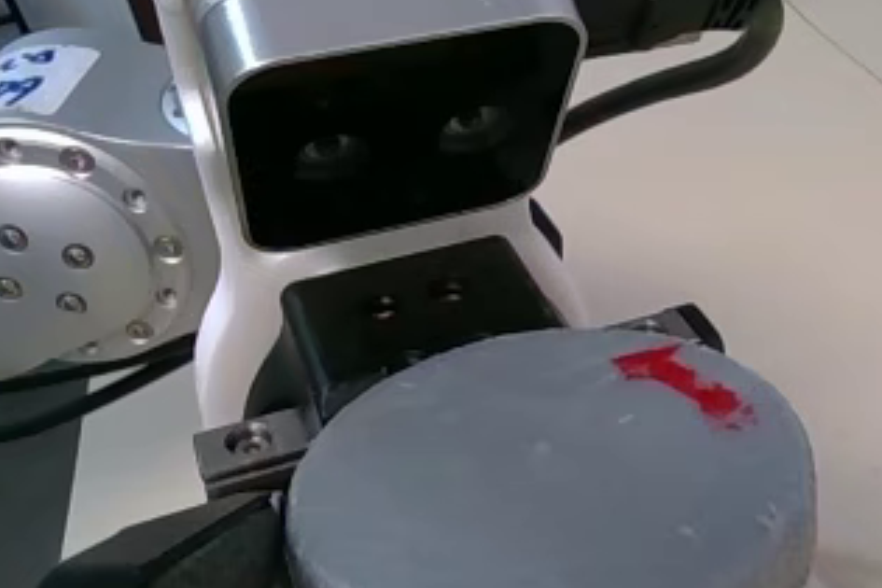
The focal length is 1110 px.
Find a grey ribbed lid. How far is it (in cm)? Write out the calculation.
Location: (555, 525)
Edge pixels: (289, 527), (813, 527)
Apparent size = 813 - 289 = 524 px
True size ≈ 4.5 cm
Distance = focal length * true size / apparent size = 1110 * 4.5 / 524 = 9.5 cm
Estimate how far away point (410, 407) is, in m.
0.110
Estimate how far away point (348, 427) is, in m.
0.109
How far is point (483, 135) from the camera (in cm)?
13.7
